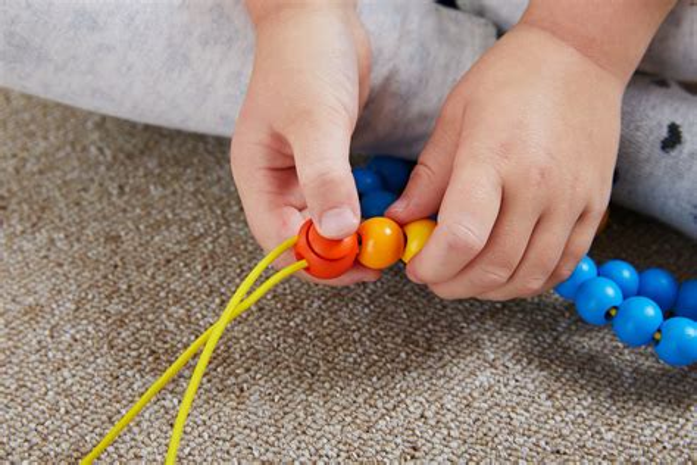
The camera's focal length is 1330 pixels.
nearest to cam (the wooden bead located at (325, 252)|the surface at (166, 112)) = wooden bead located at (325, 252)
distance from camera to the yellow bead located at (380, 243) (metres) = 0.383
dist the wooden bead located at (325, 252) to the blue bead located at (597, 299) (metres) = 0.093
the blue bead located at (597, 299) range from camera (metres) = 0.412
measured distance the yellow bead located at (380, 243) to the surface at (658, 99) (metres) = 0.128
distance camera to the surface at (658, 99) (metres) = 0.452
